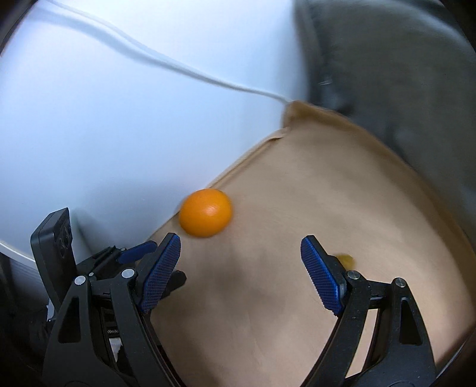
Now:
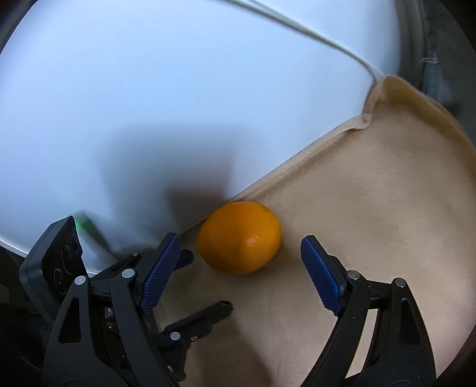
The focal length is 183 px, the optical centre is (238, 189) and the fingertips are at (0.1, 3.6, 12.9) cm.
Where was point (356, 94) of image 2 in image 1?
[273, 116]
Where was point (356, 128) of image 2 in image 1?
[276, 138]
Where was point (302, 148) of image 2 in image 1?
[241, 155]
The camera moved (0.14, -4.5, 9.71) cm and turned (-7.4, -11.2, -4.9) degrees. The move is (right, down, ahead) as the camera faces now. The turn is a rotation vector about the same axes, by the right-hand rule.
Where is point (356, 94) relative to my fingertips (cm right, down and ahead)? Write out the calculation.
In image 1: (273, 116)
Lens distortion: too large to triangulate
Estimated depth ≈ 12.4 cm
Right of the camera ≈ 10.6 cm
Down from the camera ≈ -8.5 cm
Offset = (right, down, depth) − fingertips = (10.6, -8.5, 12.4) − (0.1, 3.6, 12.9) = (10.5, -12.1, -0.5) cm
If I closed now, would that point be between the fingertips? no
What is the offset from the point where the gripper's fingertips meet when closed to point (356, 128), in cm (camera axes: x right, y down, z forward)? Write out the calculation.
In image 1: (276, 138)
Lens distortion: too large to triangulate
Estimated depth ≈ 14.5 cm
Right of the camera ≈ 11.5 cm
Down from the camera ≈ -6.0 cm
Offset = (right, down, depth) − fingertips = (11.5, -6.0, 14.5) − (0.1, 3.6, 12.9) = (11.4, -9.6, 1.6) cm
If I closed now, would that point be between the fingertips? no
